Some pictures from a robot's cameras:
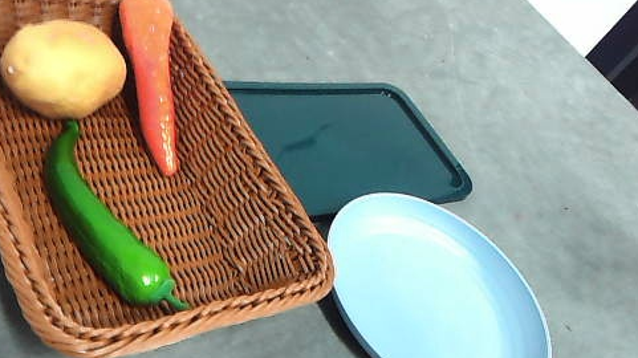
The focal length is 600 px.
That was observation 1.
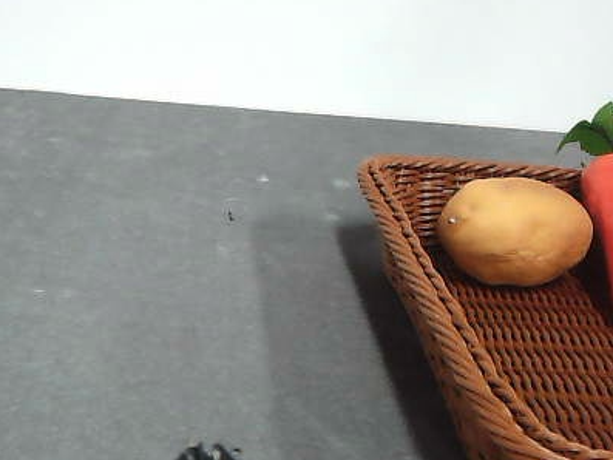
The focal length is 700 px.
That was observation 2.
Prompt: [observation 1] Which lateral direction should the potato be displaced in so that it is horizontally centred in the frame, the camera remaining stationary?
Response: right

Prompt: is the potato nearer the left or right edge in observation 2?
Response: right

